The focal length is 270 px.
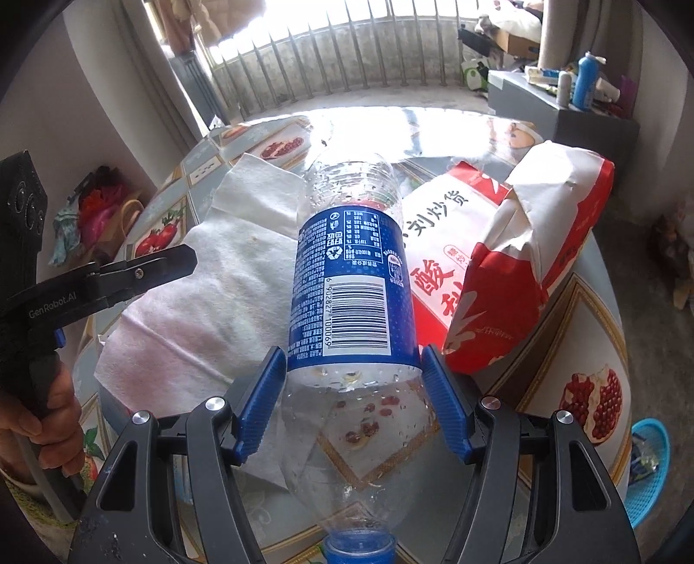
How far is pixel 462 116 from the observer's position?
0.27 metres

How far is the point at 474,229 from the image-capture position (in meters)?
0.18

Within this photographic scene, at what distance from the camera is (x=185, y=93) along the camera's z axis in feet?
2.33

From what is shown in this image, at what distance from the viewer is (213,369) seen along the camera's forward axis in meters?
0.12

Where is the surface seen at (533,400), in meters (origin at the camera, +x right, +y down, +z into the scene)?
(0.102, 0.066, 0.117)

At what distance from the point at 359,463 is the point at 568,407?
128 millimetres

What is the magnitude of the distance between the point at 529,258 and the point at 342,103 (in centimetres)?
188.4

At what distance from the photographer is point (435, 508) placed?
3.94 inches

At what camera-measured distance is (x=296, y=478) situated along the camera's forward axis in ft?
0.40

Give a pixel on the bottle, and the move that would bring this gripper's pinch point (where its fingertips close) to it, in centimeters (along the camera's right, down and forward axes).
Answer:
(351, 295), offset (-0.2, -3.2, -2.5)

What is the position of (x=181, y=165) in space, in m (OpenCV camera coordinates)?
(-0.332, -0.228, 0.395)

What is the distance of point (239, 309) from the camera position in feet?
0.47

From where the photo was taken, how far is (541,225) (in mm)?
66

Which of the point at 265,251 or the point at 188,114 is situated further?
the point at 188,114

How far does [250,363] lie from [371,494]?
10.0 cm

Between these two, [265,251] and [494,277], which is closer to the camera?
[494,277]

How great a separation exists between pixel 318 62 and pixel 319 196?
6.761 feet

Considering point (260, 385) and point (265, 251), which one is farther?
point (265, 251)
